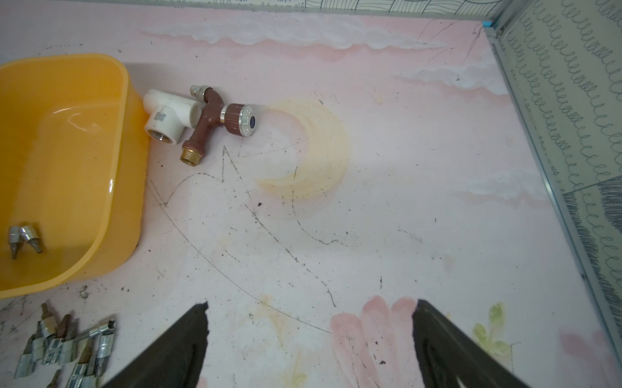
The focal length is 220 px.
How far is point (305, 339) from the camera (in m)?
0.228
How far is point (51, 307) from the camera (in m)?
0.227
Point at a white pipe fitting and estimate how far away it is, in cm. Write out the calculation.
Pixel: (173, 111)
Edge pixels: (162, 141), (175, 95)
Size in the image = √((175 - 162)² + (141 - 95)²) = 48 px
True size ≈ 5.8 cm
Distance from the camera = focal length · true size / size in the image = 220 · 5.8 / 48 = 26.6 cm
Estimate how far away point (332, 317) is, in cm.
23.6
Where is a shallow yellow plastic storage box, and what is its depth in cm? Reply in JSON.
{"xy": [74, 142], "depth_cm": 28.6}
